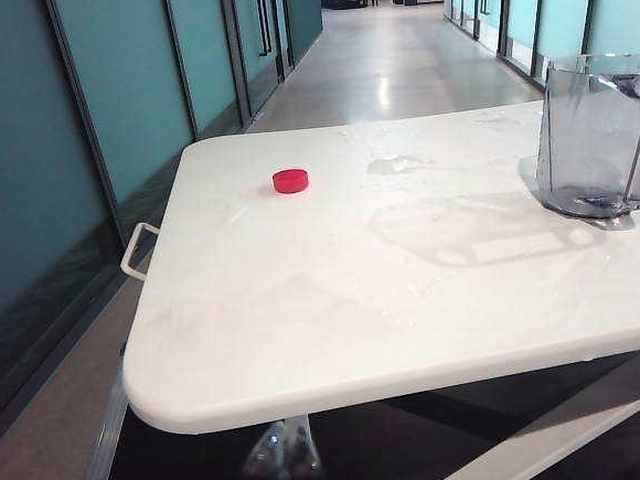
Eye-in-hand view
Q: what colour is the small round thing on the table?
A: It's a bright pinkish red.
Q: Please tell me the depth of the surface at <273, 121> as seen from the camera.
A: 370.7cm
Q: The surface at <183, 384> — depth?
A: 25.0cm
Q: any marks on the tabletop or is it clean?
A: It has wet patches and scattered water droplets on it.
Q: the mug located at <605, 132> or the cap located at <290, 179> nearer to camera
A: The mug
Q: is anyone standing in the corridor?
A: No, nobody in view.
